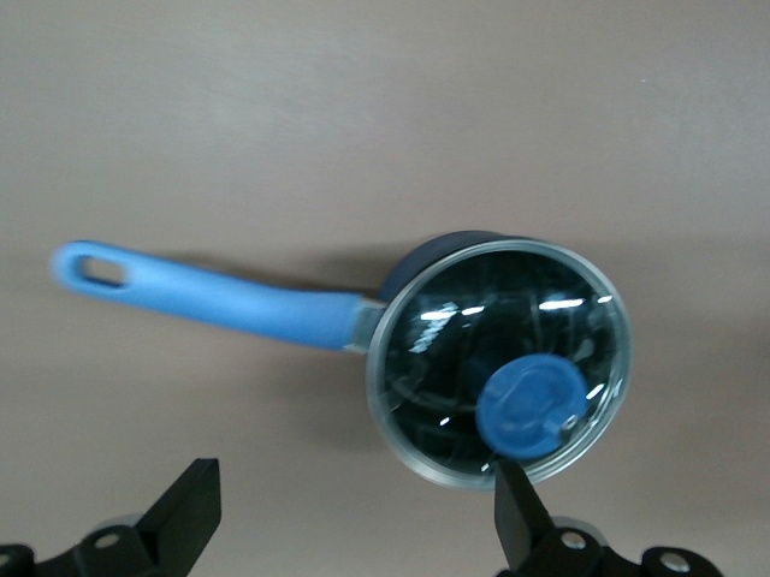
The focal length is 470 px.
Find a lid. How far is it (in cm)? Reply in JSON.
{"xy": [507, 339], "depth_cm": 29.8}
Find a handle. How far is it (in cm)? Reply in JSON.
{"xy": [303, 317], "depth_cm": 27.8}
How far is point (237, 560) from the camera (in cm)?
41.0
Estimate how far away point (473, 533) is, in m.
0.429
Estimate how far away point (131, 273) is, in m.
0.249
